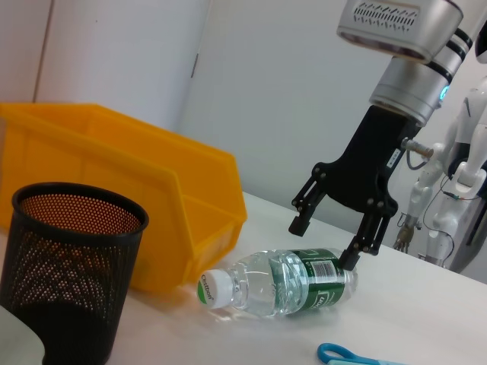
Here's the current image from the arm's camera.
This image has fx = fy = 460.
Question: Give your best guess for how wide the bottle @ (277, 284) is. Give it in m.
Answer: I'd say 0.061 meters.

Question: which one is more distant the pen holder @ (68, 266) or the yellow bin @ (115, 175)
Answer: The yellow bin, I'd say.

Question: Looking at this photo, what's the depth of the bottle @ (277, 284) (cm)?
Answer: It's 41.7 centimeters away.

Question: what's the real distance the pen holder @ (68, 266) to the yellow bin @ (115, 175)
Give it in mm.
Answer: I get 130 millimeters.

